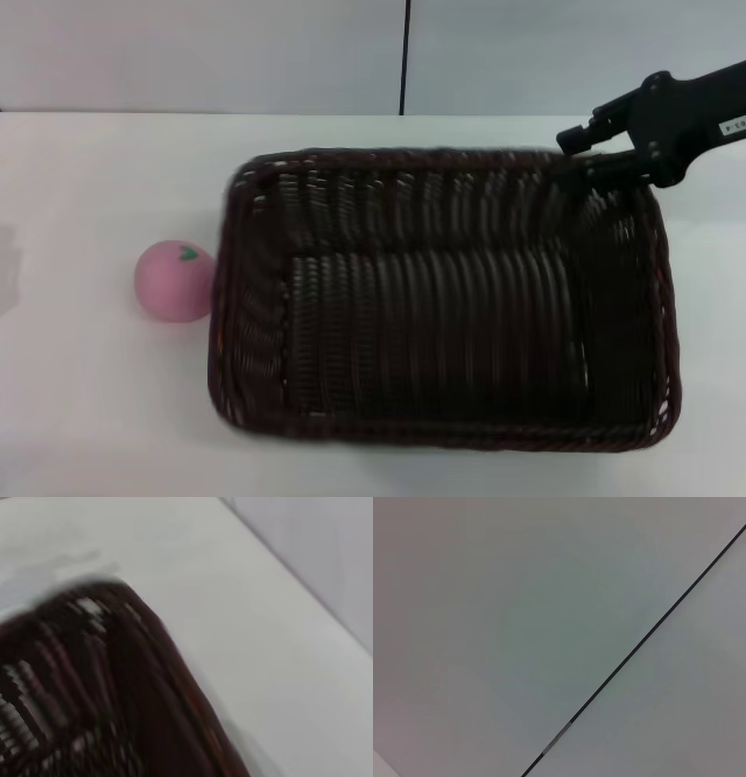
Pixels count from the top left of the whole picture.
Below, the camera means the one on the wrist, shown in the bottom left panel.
Of the spot at pixel (x=308, y=670) and the spot at pixel (x=154, y=597), which is a longer way from the camera?

spot at pixel (x=154, y=597)

How far into the scene is the spot at pixel (x=36, y=719), counting from the camera (cm)? Just the number.

45.7

please estimate depth for the spot at pixel (x=201, y=528)
Report lengths in cm. Just the number.

71.4

depth from camera for the spot at pixel (x=213, y=689)
Report lengths in cm. Just the number.

51.6

The spot at pixel (x=213, y=689) from the spot at pixel (x=332, y=551), distance (cm)? Just the number.

15.1

From the camera's point of view, is the spot at pixel (x=218, y=596) more than 80cm away?

no

How far away does the spot at pixel (x=332, y=551) sit from the point where this was shot (cm)? Just the number.

53.2

